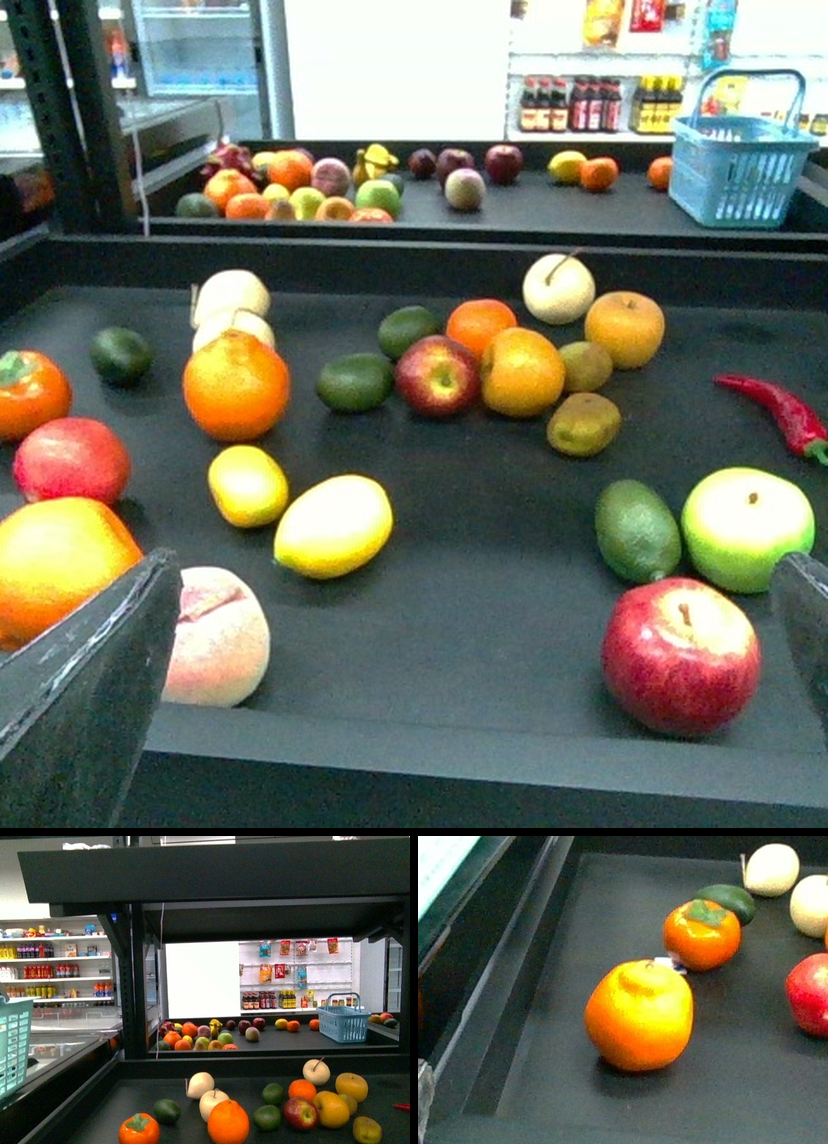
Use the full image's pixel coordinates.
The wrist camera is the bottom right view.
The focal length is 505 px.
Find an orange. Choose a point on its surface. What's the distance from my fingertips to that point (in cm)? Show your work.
Where the fingertips would meet: at (631, 1080), depth ≈ 10.2 cm
Orange: at (639, 1014), depth ≈ 42.8 cm
Ahead = object depth - fingertip depth = 42.8 - 10.2 = 32.6 cm
Right of the fingertips ≈ 3.5 cm
Down from the fingertips ≈ 1.3 cm
Total distance = √(ahead² + right² + down²) = √(32.6² + 3.5² + 1.3²) = 32.8 cm
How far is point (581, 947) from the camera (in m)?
0.67
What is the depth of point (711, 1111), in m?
0.42
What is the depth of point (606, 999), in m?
0.44
